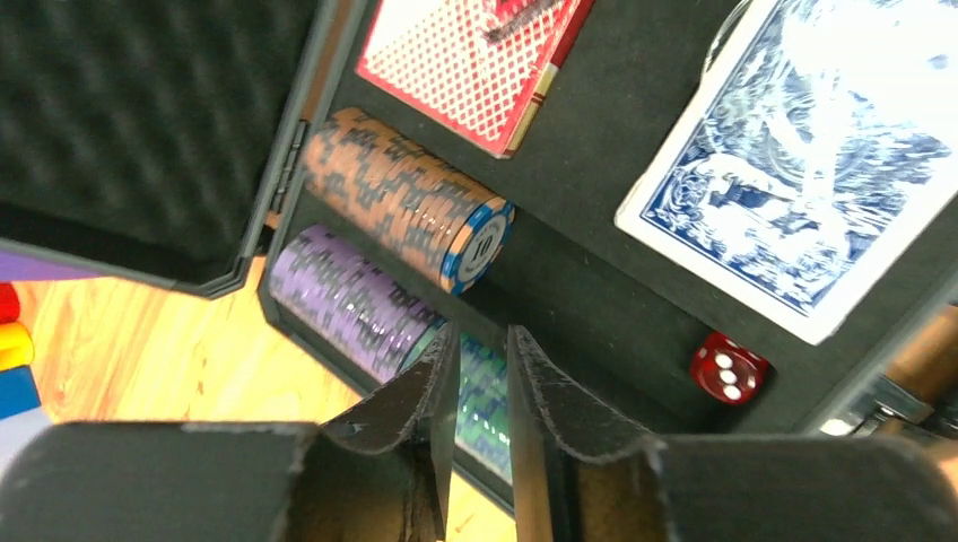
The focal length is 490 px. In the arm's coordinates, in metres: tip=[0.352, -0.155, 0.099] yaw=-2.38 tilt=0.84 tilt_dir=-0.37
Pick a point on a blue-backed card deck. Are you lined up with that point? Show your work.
Blue-backed card deck: at (790, 191)
Where the gripper would land if it went straight down: (536, 303)
Gap right in the picture ≈ 0.080 m
Gap up in the picture ≈ 0.043 m
Picture right, in the arm's axes = (cos(yaw), sin(yaw)) = (cos(-2.38), sin(-2.38)) = (-0.724, -0.690)
Picture up, in the arm's axes = (-sin(yaw), cos(yaw)) = (0.690, -0.724)
Move = gap right × picture right + gap up × picture up = 0.080 × (-0.724, -0.690) + 0.043 × (0.690, -0.724) = (-0.028, -0.086) m
Target = tip + move = (0.352, -0.155) + (-0.028, -0.086) = (0.324, -0.241) m
Distance to move = √((-0.028)² + (-0.086)²) = 0.090 m
Lined up (within 0.02 m)? 0.090 ≥ 0.02, so no
